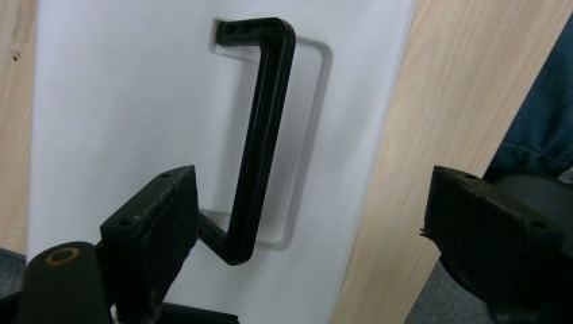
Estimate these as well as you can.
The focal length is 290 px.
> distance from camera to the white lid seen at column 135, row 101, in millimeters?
147
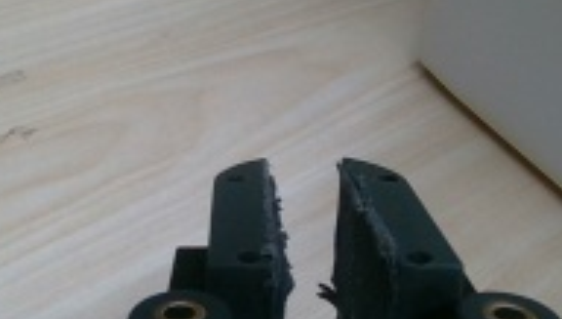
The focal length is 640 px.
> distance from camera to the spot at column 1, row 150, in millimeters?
195
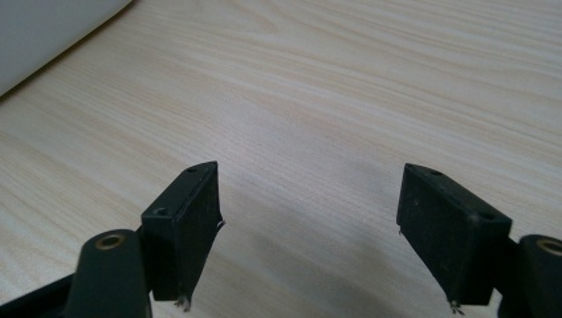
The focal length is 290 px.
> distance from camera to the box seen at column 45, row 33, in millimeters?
159
